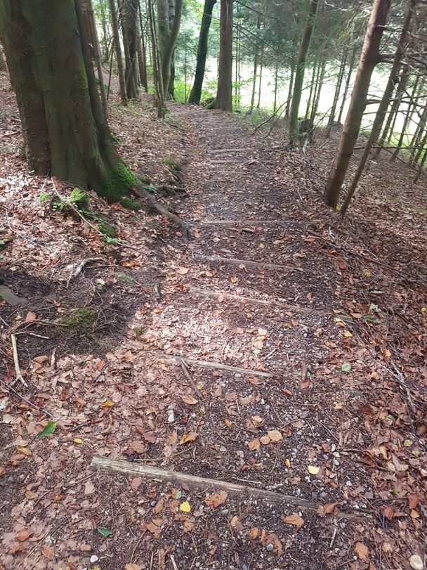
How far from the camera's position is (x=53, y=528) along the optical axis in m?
2.28

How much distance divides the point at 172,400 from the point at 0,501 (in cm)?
148

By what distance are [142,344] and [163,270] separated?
1.60 metres

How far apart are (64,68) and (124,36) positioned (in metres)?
9.89

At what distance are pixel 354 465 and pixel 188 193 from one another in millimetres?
6435

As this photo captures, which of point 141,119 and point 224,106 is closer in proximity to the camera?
point 141,119

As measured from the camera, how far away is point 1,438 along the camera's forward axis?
2.63 metres

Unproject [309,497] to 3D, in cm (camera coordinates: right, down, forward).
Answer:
(76, 167, 267)

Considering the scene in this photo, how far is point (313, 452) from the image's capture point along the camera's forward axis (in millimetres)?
2973

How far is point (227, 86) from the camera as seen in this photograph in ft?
54.7

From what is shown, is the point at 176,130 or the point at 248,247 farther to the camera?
the point at 176,130

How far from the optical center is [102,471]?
2.64m

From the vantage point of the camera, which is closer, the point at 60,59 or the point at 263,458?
the point at 263,458

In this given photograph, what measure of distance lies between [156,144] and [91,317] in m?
7.20

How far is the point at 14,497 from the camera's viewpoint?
238 cm

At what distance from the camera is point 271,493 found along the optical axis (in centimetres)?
267

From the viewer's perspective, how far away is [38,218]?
4605mm

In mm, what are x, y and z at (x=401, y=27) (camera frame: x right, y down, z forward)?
(3725, -5111, 6699)

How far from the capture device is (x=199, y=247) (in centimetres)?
604

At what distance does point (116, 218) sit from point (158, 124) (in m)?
7.65

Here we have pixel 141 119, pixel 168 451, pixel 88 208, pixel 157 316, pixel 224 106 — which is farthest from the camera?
pixel 224 106

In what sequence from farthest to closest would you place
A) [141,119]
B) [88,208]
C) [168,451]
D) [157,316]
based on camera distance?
1. [141,119]
2. [88,208]
3. [157,316]
4. [168,451]

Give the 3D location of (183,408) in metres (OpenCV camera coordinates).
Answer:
(-0.29, 1.18, 3.23)
